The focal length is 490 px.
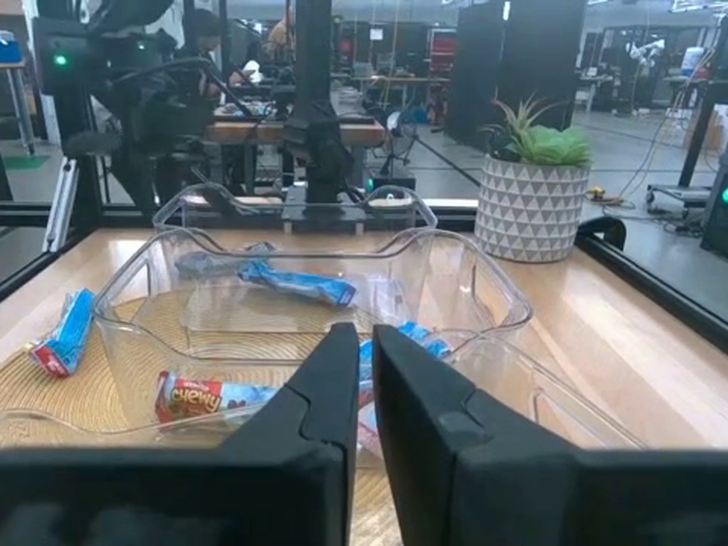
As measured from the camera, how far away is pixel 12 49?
3771mm

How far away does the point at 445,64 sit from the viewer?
437.3 cm

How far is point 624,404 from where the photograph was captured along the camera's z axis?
15.51 inches

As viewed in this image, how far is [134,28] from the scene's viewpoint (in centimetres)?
50.5

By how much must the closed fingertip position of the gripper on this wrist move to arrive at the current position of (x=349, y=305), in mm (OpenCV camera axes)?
(-17, 15, 402)

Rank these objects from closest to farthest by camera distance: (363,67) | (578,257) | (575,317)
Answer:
1. (575,317)
2. (578,257)
3. (363,67)

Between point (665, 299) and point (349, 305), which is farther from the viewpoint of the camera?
point (665, 299)

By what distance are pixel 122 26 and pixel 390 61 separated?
4205mm

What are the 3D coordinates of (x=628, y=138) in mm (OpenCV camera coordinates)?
(2380, -1216, 4620)

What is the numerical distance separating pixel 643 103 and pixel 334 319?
5030 millimetres

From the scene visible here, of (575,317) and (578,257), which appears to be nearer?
(575,317)

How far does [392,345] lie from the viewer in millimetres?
93

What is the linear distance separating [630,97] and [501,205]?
475.6 centimetres

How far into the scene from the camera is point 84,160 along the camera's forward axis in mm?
679

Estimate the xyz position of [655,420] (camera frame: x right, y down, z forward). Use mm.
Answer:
(214, 109, 377)

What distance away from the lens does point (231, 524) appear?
3.5cm

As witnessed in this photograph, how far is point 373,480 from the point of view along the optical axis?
0.983 ft

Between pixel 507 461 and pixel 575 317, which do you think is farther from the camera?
pixel 575 317

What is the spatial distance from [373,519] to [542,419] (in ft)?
0.528

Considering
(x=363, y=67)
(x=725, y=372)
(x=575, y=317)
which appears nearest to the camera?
(x=725, y=372)

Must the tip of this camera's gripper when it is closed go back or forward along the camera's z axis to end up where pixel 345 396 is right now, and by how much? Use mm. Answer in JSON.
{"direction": "back", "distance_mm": 39}

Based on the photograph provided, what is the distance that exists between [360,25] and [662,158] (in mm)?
2860

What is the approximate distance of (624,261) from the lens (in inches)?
25.23

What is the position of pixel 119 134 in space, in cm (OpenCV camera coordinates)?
(-26.0, -14.7, 49.5)

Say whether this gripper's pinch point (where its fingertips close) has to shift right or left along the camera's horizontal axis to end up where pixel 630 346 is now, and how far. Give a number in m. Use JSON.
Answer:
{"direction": "right", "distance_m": 0.245}

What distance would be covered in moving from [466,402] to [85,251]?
2.339 feet

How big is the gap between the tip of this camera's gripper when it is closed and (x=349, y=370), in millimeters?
30
